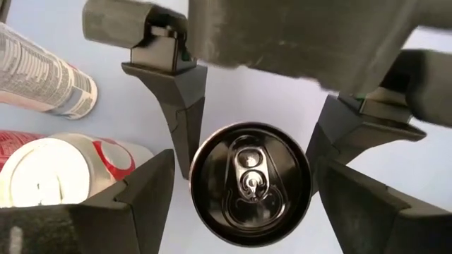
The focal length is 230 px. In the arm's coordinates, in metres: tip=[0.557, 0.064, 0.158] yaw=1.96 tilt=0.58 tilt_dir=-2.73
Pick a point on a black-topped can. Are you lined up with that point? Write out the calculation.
Black-topped can: pixel (250, 179)
Going straight down, the gripper lands at: (247, 170)
Error right in the picture ≈ 0.001 m
Error up in the picture ≈ -0.006 m
Picture right, in the arm's axes = (cos(yaw), sin(yaw)) = (cos(1.96), sin(1.96)) = (-0.379, 0.925)
Picture up, in the arm's axes = (-sin(yaw), cos(yaw)) = (-0.925, -0.379)
Move = error right * picture right + error up * picture up = 0.001 * (-0.379, 0.925) + (-0.006) * (-0.925, -0.379) = (0.005, 0.003) m
New position = tip + move = (0.557, 0.064) + (0.005, 0.003) = (0.562, 0.067) m
Distance to move = sqrt(0.005^2 + 0.003^2) = 0.006 m
Lined up (within 0.02 m)? 0.006 < 0.02, so yes
